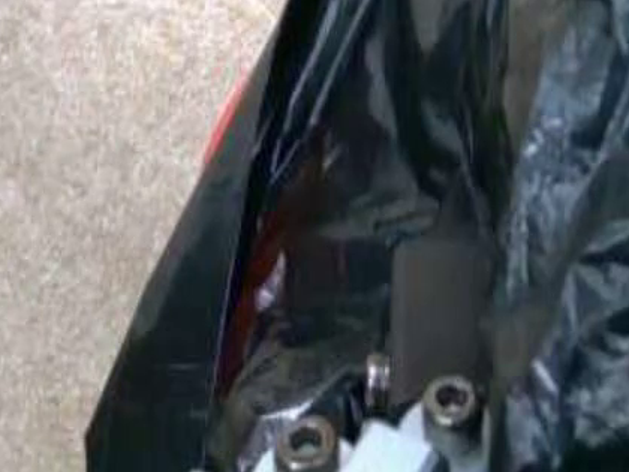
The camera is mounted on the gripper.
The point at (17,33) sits 39 cm from the camera.
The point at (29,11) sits 39 cm from the camera.
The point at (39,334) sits 35 cm from the camera.
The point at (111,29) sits 40 cm from the camera.
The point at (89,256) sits 37 cm from the camera.
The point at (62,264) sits 36 cm from the camera.
